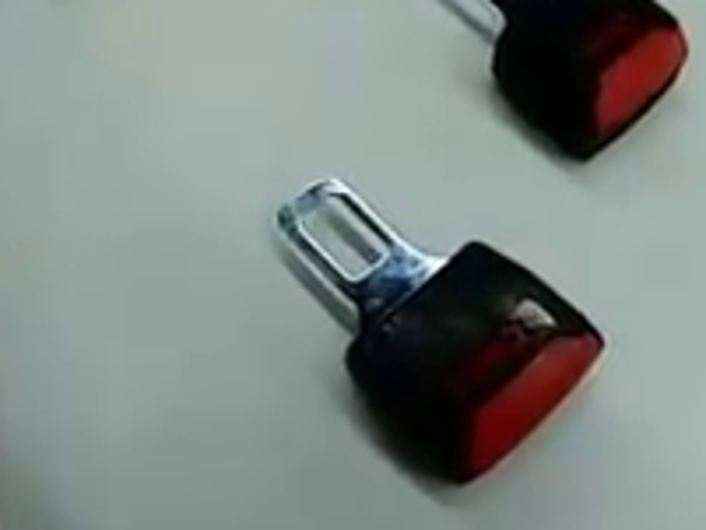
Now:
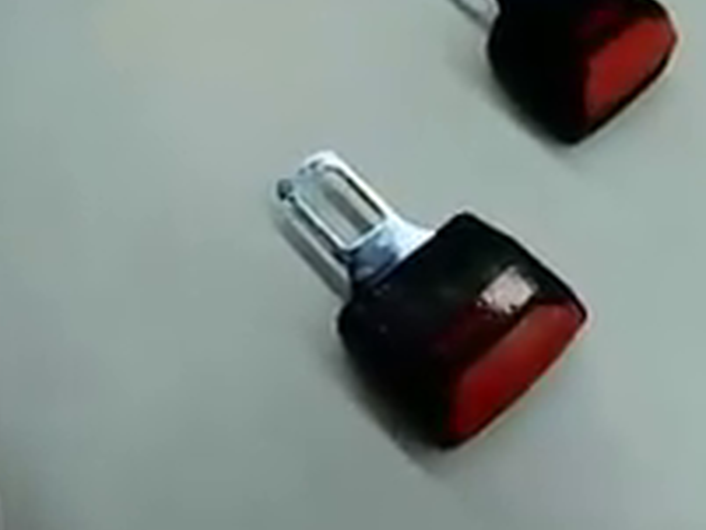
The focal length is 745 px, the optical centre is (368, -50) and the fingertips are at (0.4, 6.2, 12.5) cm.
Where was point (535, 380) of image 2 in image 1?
[551, 412]
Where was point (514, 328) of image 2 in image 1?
[531, 361]
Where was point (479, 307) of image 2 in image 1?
[494, 339]
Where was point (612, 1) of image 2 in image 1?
[622, 12]
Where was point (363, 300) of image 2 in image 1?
[372, 334]
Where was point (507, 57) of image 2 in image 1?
[513, 71]
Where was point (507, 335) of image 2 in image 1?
[524, 368]
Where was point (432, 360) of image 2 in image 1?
[445, 395]
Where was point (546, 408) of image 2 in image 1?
[562, 440]
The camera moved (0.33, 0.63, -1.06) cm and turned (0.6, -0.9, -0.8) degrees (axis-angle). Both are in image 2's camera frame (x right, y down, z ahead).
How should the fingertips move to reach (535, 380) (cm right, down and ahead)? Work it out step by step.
Same point in image 1: (551, 412)
Lens distortion: too large to triangulate
Depth by eye ≈ 16.9 cm
Right of the camera ≈ 4.4 cm
Down from the camera ≈ 11.4 cm
Offset = (right, down, depth) - fingertips = (4.4, 11.4, 16.9) - (0.4, 6.2, 12.5) = (4.0, 5.2, 4.4) cm
Between the fingers? no
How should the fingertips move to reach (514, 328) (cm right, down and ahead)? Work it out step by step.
Same point in image 1: (531, 361)
Lens distortion: too large to triangulate
Depth by eye ≈ 16.5 cm
Right of the camera ≈ 3.6 cm
Down from the camera ≈ 9.4 cm
Offset = (right, down, depth) - fingertips = (3.6, 9.4, 16.5) - (0.4, 6.2, 12.5) = (3.2, 3.2, 4.0) cm
Between the fingers? no
